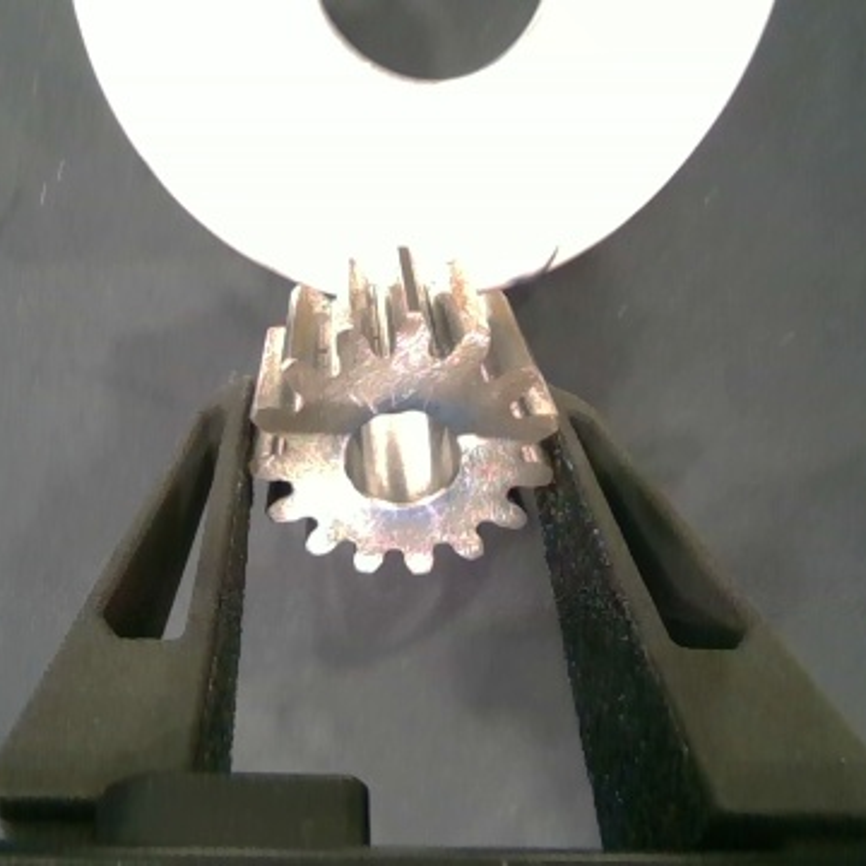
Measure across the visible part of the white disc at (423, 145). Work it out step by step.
Actual span ≈ 12.0 cm
Opposite edges: (135, 145), (696, 145)
Span in the image = 696 - 135 = 561 px
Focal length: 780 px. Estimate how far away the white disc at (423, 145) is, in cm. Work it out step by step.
Distance from the camera = focal length × actual span / span in the image = 780 × 12.0 / 561 = 16.7 cm
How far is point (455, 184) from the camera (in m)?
0.167
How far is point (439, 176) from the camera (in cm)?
16.6
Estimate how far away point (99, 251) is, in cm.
17.2
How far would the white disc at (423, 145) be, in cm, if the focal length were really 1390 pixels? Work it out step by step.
Distance from the camera = focal length × actual span / span in the image = 1390 × 12.0 / 561 = 29.7 cm
